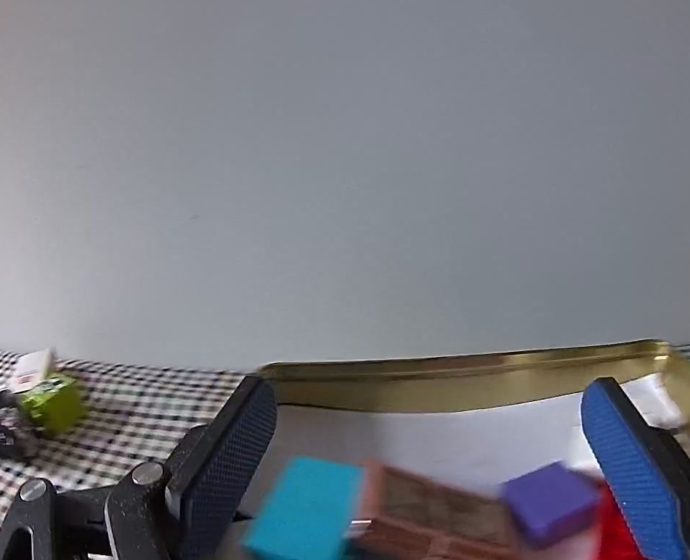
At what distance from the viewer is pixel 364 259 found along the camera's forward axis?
0.34 m

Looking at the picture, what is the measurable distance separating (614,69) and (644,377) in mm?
241

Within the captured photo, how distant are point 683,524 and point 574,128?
31.6 centimetres

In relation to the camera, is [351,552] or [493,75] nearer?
[351,552]

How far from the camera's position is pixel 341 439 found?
26.4cm

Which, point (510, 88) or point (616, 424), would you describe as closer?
point (616, 424)

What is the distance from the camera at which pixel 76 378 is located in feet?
1.18

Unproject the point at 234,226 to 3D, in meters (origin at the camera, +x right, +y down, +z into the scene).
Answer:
(-0.088, -0.041, 0.345)

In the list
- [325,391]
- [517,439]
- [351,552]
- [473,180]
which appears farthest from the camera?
[473,180]

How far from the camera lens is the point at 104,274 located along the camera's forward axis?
0.37m

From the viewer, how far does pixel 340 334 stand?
363 millimetres

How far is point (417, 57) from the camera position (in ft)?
0.95

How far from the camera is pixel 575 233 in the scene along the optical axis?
31.9 cm

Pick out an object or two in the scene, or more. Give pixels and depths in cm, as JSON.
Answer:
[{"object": "teal block", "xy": [306, 530], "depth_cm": 16.5}, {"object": "copper-coloured case", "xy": [437, 523], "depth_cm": 16.3}, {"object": "purple cube", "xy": [550, 501], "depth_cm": 17.9}, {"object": "red brick", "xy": [619, 552], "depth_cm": 13.7}, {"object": "gold tin", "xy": [466, 378], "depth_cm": 28.0}]

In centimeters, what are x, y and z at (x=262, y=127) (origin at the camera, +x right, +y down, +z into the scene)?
(-6.5, -11.2, 31.9)

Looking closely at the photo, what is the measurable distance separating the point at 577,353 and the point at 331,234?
0.651 feet

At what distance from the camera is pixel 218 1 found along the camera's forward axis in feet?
0.95

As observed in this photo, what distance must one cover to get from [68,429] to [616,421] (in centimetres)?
36.4
